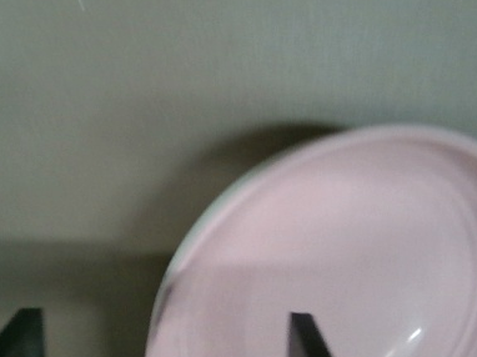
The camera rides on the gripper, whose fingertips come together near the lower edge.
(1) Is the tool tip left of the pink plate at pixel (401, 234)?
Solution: Yes
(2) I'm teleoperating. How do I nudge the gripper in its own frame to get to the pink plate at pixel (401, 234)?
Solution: 10.6cm to the right; 2.3cm up; 6.3cm forward
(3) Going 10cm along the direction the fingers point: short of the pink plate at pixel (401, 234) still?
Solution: No
